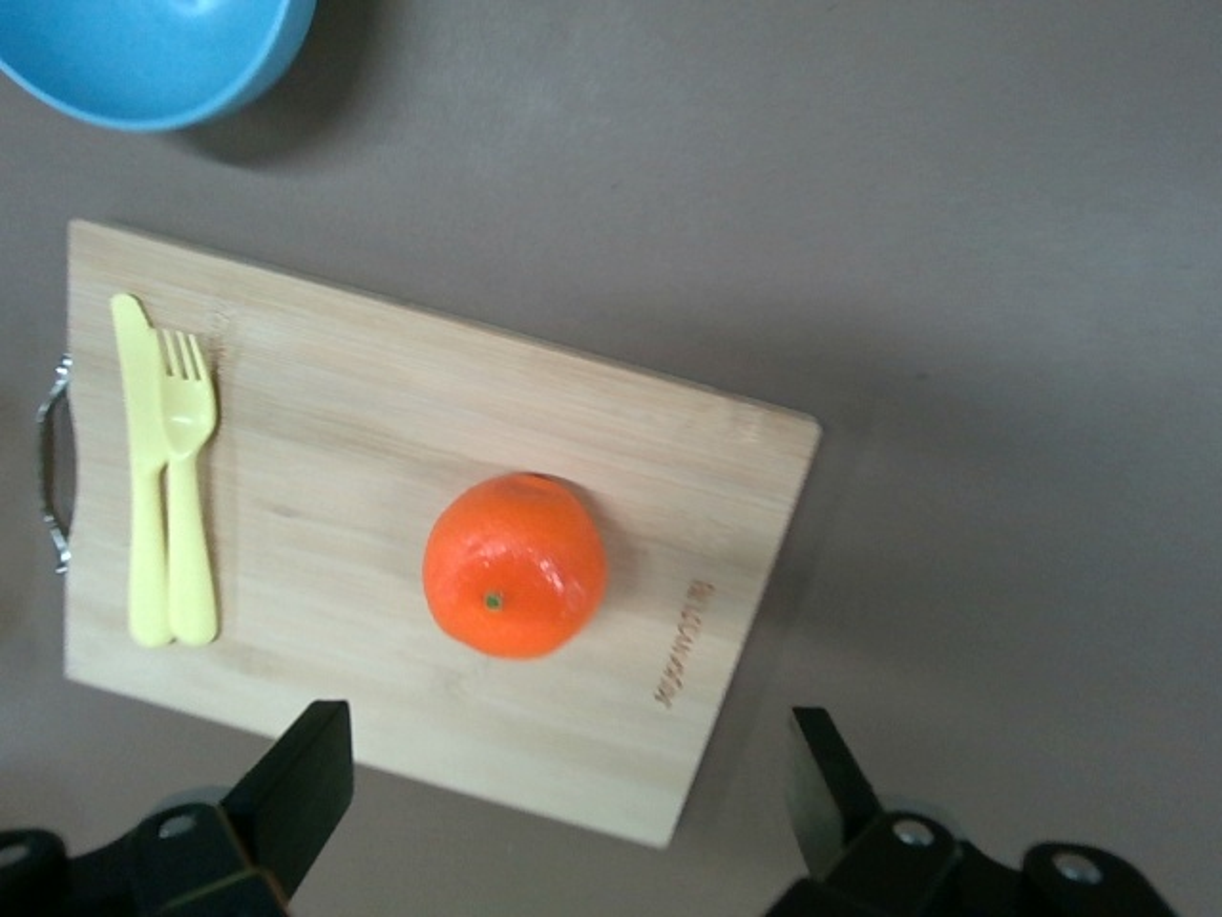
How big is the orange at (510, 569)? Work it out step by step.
Actual size ≈ 7.4 cm
Opposite edges: (435, 620), (589, 517)
Size in the image = √((589 - 435)² + (620 - 517)²) = 185 px
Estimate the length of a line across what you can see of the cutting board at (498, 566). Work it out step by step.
Actual size ≈ 32.7 cm
Opposite edges: (76, 449), (746, 635)
Size in the image = √((746 - 76)² + (635 - 449)²) = 695 px
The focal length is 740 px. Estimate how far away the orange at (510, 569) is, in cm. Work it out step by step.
Depth = focal length · actual size / size in the image = 740 · 7.4 / 185 = 29.6 cm
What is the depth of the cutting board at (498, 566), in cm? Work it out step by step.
Depth = focal length · actual size / size in the image = 740 · 32.7 / 695 = 34.8 cm
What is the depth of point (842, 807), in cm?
11.5
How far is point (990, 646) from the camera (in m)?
0.350
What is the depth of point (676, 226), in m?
0.304
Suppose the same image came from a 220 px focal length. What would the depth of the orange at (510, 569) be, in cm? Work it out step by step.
Depth = focal length · actual size / size in the image = 220 · 7.4 / 185 = 8.8 cm
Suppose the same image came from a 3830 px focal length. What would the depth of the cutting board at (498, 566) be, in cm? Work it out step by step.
Depth = focal length · actual size / size in the image = 3830 · 32.7 / 695 = 180.2 cm
